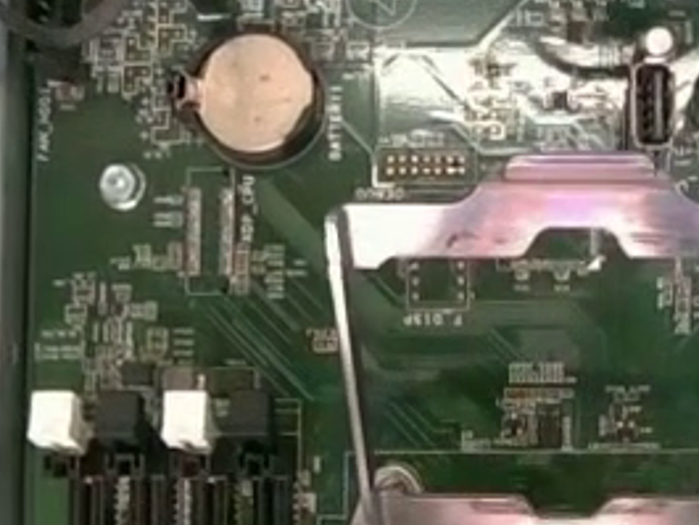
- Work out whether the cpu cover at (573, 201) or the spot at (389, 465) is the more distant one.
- It would be the spot at (389, 465).
